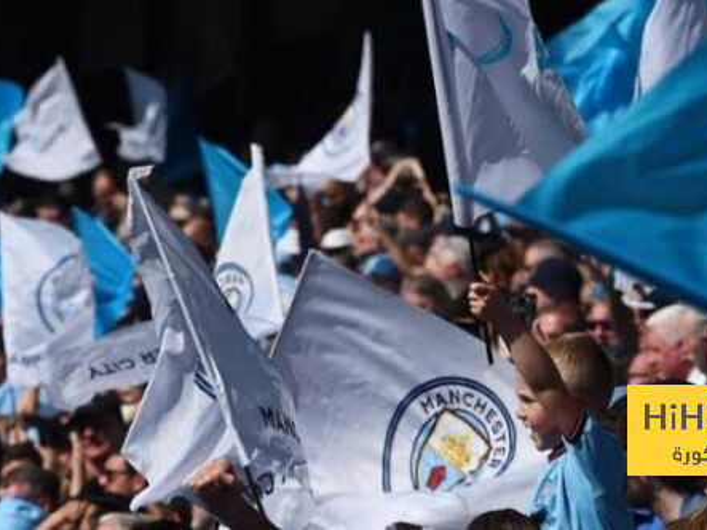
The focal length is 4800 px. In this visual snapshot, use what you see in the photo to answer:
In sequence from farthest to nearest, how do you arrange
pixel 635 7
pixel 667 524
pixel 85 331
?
pixel 85 331 → pixel 635 7 → pixel 667 524

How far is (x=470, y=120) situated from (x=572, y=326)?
3.90 meters

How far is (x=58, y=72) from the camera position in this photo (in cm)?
2927

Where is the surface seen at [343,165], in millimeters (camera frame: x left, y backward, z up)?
(50, -24817, 516)

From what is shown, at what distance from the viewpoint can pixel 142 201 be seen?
461 inches

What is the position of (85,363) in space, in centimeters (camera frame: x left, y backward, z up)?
(96, -1715, -35)

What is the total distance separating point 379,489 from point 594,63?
18.1ft

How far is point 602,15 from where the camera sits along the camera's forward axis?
59.0 feet

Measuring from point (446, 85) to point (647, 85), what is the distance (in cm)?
237

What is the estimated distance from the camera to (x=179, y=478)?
11571 millimetres

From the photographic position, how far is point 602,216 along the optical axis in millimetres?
7014

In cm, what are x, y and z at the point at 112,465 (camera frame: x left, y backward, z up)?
(84, -1676, -70)

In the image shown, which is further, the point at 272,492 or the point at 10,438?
the point at 10,438

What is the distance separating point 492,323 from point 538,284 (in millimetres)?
6254

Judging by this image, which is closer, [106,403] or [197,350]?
[197,350]

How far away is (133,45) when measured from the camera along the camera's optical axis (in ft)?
157

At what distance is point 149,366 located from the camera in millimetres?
16608

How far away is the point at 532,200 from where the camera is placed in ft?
22.9

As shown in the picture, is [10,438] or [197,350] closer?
[197,350]

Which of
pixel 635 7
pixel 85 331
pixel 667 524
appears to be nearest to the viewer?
pixel 667 524

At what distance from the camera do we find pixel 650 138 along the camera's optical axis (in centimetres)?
727

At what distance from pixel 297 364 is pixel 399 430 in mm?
373

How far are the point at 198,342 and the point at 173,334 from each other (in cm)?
36
